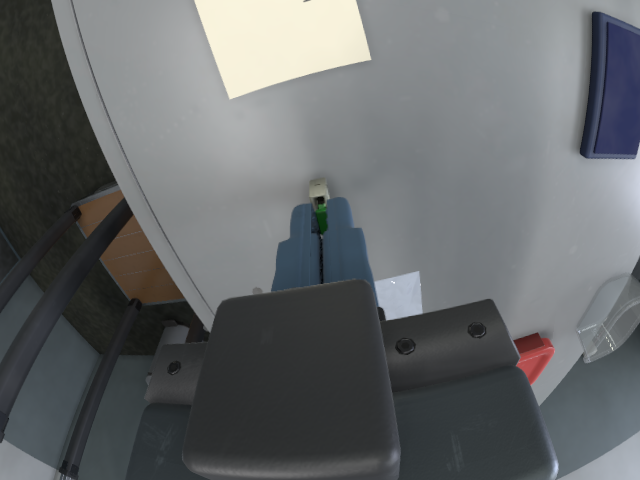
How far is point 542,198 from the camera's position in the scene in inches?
7.52

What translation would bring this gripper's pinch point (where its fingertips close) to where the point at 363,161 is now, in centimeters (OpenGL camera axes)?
(2.4, 3.8, -2.0)

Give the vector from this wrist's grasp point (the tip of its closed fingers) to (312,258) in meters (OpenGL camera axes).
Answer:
(-0.005, -0.016, 0.043)

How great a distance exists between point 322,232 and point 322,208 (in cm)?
1.3

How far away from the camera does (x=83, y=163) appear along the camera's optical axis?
0.961m

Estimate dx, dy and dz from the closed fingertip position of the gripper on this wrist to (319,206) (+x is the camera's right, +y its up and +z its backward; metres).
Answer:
(-0.003, 0.009, -0.002)

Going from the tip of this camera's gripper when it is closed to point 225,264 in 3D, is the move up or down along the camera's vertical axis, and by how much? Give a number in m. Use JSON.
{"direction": "down", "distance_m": 0.027}

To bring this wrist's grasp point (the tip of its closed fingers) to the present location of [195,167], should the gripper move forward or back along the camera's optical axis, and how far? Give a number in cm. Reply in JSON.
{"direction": "forward", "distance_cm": 1.9}

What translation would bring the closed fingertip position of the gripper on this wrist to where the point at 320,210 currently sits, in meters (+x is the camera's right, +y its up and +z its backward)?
(-0.002, 0.006, 0.006)

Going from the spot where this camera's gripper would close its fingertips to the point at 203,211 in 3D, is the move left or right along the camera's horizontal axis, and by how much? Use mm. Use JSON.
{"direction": "left", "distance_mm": 82}

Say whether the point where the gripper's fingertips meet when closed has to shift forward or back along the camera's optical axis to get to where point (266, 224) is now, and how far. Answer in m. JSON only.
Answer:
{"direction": "forward", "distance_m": 0.046}

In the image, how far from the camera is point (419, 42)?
135 millimetres

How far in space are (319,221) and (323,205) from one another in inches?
0.41

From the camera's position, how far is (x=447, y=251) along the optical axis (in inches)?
8.65

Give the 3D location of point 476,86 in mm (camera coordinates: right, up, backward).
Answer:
(92, 90, -147)

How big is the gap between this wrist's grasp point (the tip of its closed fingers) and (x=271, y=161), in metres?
0.053

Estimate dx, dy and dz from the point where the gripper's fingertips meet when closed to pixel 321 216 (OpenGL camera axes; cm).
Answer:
(-0.2, 0.3, 0.5)

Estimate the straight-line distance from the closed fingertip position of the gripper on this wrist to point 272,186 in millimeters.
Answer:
50

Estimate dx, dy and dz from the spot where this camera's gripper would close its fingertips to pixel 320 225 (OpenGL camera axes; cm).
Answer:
(-0.2, -0.1, 0.2)
